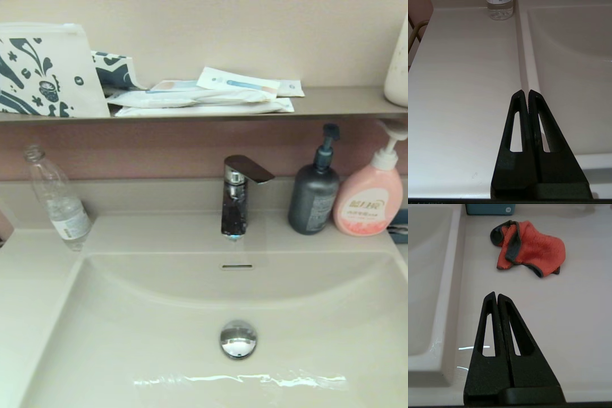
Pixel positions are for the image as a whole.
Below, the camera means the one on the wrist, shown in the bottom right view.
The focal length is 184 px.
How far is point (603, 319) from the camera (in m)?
0.282
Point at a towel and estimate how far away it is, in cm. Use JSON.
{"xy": [529, 249], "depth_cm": 31.9}
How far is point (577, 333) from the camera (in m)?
0.271
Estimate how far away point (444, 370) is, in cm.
20.9
